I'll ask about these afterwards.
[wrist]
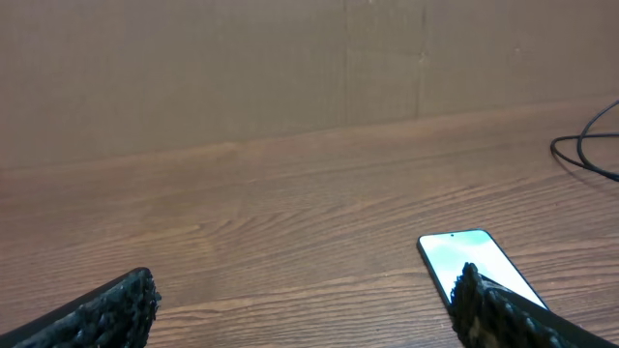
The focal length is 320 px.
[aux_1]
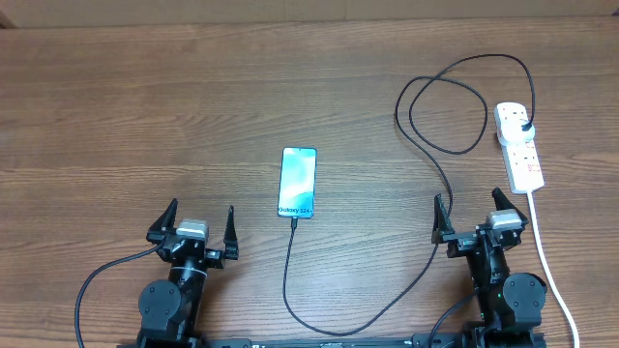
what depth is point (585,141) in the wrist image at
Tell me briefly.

Roughly 50.1 centimetres from the viewpoint.

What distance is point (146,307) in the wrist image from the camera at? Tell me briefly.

Roughly 9.1 centimetres from the viewpoint.

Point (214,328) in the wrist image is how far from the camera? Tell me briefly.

26.9 centimetres, roughly.

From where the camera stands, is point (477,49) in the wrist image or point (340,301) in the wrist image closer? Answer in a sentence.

Point (340,301) in the wrist image is closest.

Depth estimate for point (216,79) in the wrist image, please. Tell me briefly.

Looks like 56.0 centimetres.

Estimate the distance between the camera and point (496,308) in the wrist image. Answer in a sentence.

It's roughly 7.8 centimetres from the lens.

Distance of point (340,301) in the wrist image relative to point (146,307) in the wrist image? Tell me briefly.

22.0 centimetres or so.

